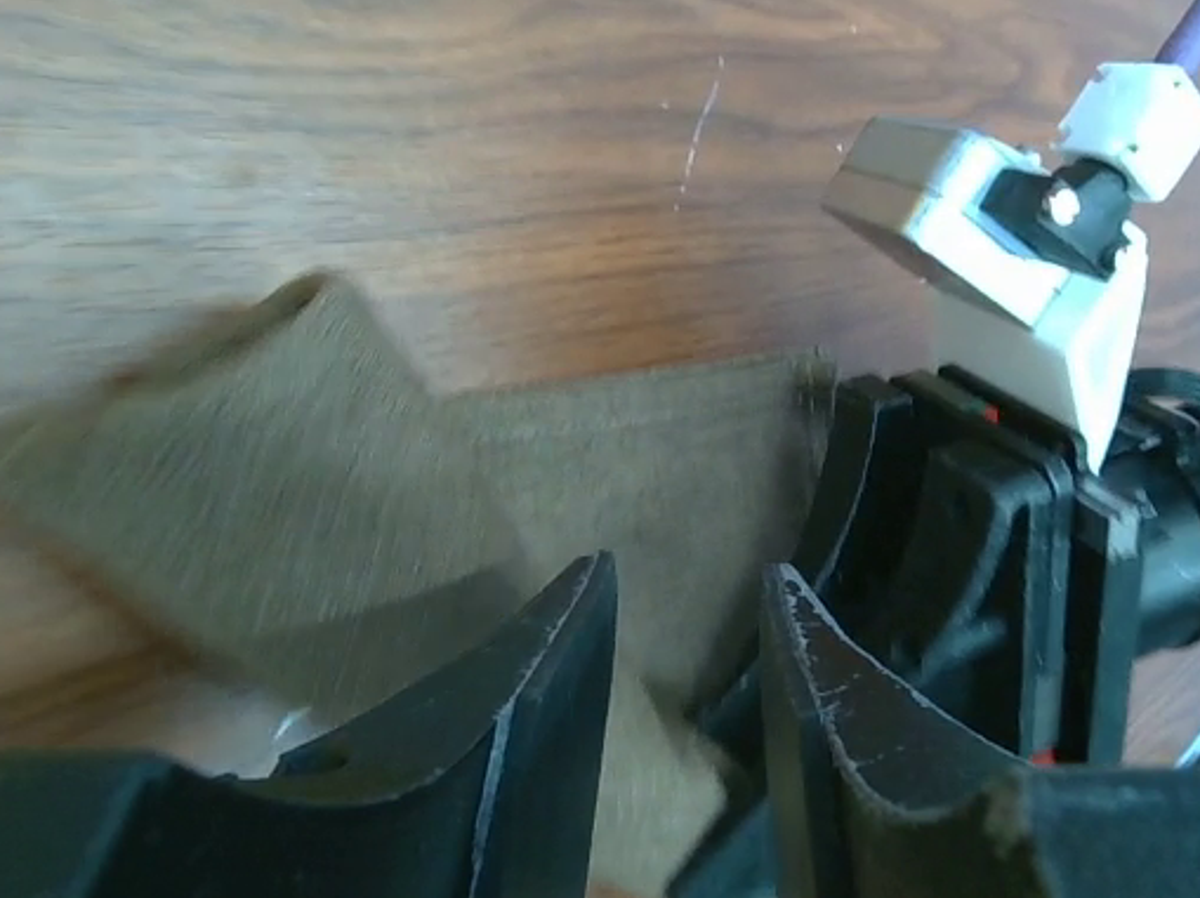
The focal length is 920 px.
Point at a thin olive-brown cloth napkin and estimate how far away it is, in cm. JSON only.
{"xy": [267, 481], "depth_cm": 15.2}
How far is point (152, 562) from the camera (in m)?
0.14
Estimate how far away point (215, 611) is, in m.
0.15
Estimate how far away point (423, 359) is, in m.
0.18
